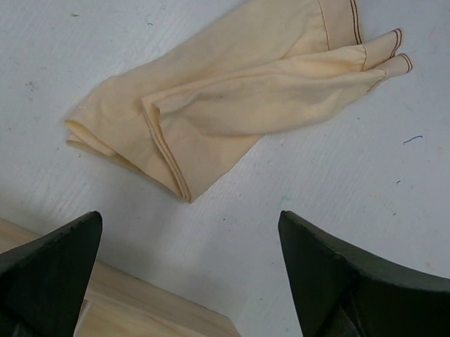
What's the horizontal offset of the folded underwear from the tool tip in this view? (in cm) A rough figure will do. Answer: Right 3 centimeters
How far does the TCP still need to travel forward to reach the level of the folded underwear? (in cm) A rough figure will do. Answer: 11 centimeters
